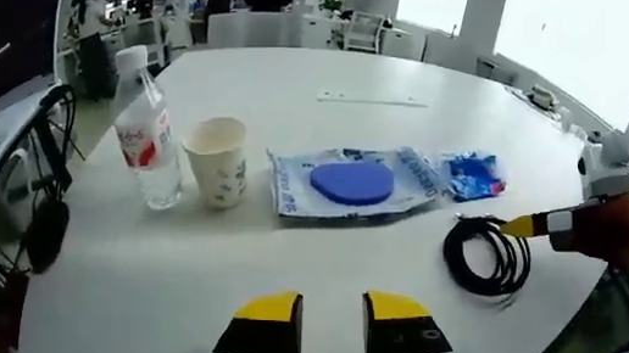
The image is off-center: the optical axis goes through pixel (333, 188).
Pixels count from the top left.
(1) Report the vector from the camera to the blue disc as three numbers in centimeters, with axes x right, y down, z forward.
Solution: (2.5, 0.3, 30.8)
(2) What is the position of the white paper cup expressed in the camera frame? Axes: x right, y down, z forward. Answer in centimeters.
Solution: (-12.0, -5.0, 24.9)
